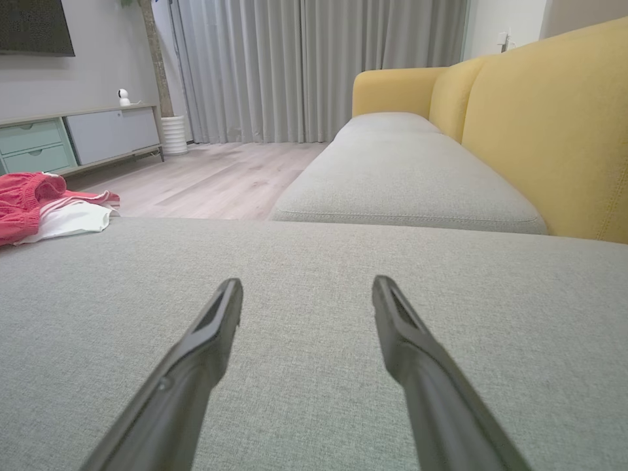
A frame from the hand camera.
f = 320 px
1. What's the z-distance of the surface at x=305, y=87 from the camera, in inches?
Along the camera's viewing axis, the surface at x=305, y=87 is 142.5 in out.
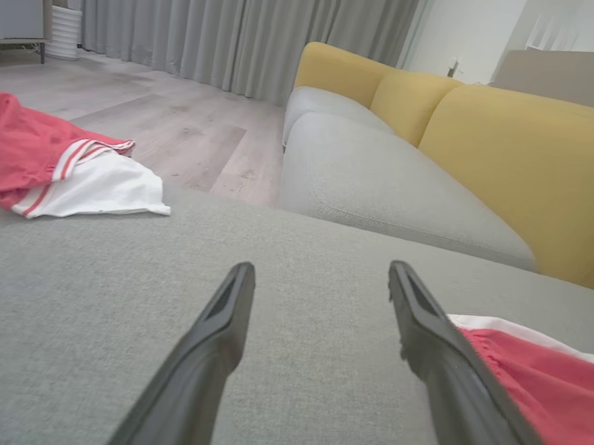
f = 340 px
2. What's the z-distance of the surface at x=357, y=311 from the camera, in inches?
Along the camera's viewing axis, the surface at x=357, y=311 is 11.4 in out.
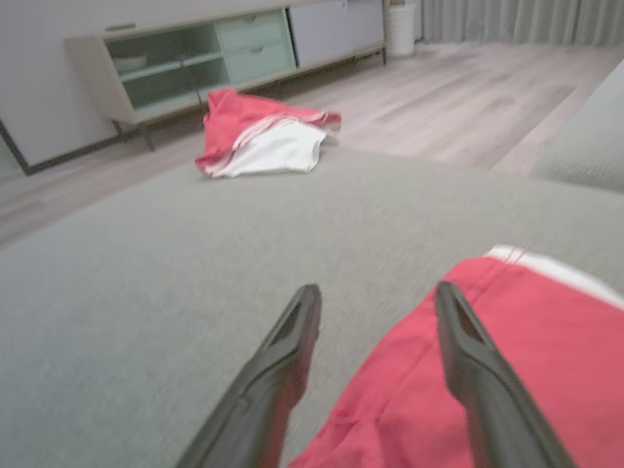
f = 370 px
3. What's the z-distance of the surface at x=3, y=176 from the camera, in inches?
Along the camera's viewing axis, the surface at x=3, y=176 is 79.6 in out.
